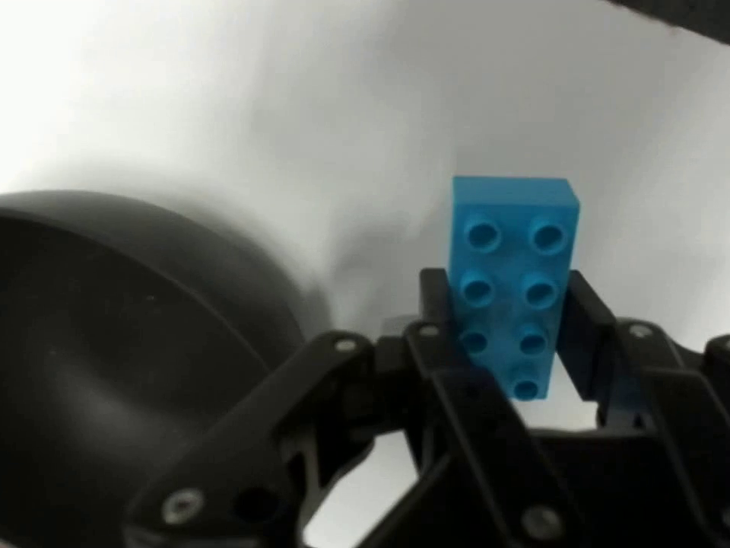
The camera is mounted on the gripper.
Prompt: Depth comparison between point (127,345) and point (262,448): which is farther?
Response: Point (127,345)

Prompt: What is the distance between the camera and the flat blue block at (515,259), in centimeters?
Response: About 14.7 centimeters

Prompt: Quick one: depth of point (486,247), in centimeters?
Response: About 14.4 centimeters

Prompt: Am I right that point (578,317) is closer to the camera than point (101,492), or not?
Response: Yes

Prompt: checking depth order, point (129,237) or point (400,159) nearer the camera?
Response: Point (129,237)

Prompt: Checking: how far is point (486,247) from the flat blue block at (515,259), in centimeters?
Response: About 1.0 centimeters

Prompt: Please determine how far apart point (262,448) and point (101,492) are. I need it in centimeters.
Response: About 20.6 centimeters

